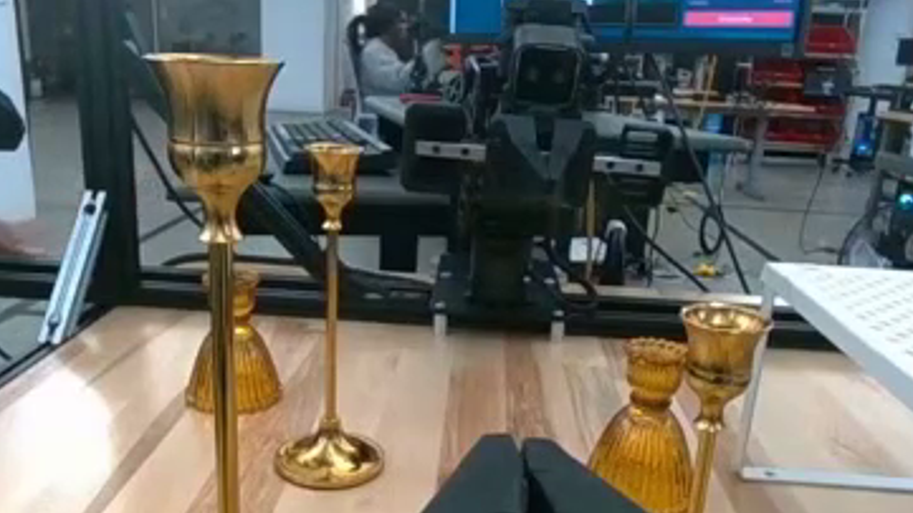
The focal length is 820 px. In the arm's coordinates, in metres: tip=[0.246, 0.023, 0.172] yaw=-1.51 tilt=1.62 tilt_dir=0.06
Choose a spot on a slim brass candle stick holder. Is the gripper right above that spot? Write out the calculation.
Slim brass candle stick holder: at (330, 461)
Going straight down, the gripper lands: below the picture
Gap right in the picture: about -0.067 m
Gap up in the picture: about 0.343 m
Picture right, in the arm's axes = (cos(yaw), sin(yaw)) = (cos(-1.51), sin(-1.51)) = (0.061, -0.998)
Picture up, in the arm's axes = (-sin(yaw), cos(yaw)) = (0.998, 0.061)
Move = gap right * picture right + gap up * picture up = -0.067 * (0.061, -0.998) + 0.343 * (0.998, 0.061) = (0.338, 0.088) m
New position = tip + move = (0.246, 0.023) + (0.338, 0.088) = (0.584, 0.111) m
Length of the move = sqrt(0.338^2 + 0.088^2) = 0.349 m
Lined up (within 0.02 m)? 0.349 >= 0.02, so no
